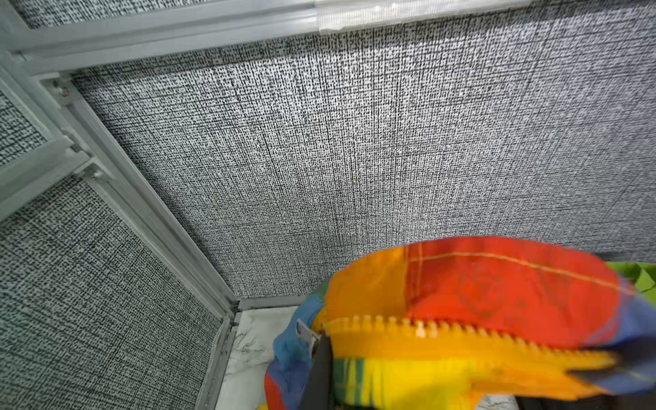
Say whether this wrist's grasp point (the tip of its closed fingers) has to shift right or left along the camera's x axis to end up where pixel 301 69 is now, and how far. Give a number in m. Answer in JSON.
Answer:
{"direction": "left", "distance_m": 0.041}

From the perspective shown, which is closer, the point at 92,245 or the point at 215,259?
the point at 92,245

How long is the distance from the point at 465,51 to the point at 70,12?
421 mm

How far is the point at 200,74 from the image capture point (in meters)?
0.28

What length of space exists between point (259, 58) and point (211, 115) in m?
0.10

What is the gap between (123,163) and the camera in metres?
0.32

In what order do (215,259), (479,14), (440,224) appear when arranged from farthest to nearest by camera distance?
(215,259) → (440,224) → (479,14)

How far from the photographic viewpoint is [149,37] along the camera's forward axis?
22.9cm

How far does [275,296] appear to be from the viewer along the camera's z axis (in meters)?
0.55

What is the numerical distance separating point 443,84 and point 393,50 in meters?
0.08

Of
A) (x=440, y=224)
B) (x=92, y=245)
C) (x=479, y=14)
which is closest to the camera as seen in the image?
(x=479, y=14)

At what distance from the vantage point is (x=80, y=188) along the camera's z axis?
11.66 inches

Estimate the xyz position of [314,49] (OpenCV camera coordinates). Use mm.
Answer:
(-24, -172, 262)

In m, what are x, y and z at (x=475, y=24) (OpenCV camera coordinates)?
(0.151, -0.187, 0.247)

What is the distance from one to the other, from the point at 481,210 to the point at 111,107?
58.9cm

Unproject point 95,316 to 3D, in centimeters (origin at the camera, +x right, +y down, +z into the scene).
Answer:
(-32.0, 13.2, 30.3)

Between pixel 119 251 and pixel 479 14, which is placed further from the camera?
pixel 119 251

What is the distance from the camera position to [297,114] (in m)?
0.31

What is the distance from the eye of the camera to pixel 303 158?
35.2cm

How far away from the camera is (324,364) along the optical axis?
7.1 centimetres

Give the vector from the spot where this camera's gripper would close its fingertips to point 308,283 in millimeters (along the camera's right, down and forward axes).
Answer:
(-63, 111, 442)

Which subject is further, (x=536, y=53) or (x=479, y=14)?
(x=536, y=53)

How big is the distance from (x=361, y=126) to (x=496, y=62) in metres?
0.17

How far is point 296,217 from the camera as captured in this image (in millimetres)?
429

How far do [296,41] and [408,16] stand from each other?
0.398 ft

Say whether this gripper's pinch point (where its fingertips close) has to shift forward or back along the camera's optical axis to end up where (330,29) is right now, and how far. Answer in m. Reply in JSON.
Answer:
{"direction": "forward", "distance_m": 0.124}

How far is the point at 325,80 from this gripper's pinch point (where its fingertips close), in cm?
27.5
